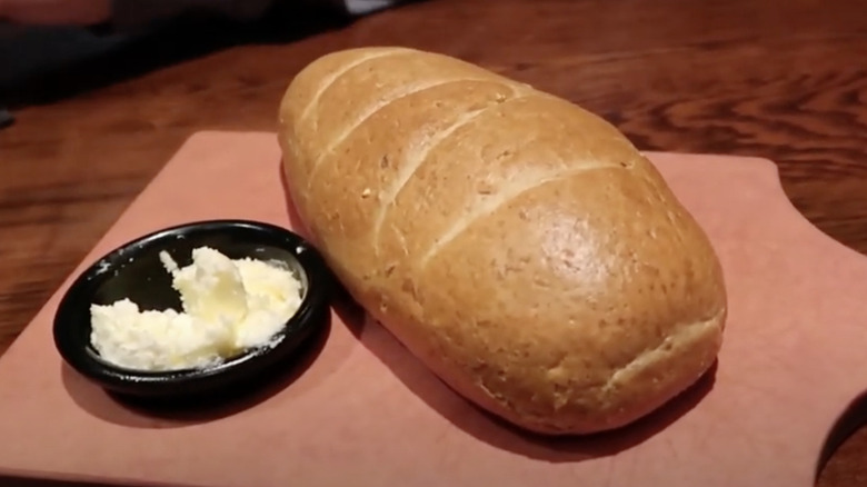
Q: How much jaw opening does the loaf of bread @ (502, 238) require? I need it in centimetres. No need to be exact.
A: 9 cm
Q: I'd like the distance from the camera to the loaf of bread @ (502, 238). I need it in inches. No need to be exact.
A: 18 in
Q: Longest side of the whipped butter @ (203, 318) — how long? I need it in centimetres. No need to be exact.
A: 7 cm
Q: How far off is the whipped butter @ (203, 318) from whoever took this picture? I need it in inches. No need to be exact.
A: 19 in
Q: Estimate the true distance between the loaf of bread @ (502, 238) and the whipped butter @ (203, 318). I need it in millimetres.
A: 102 mm
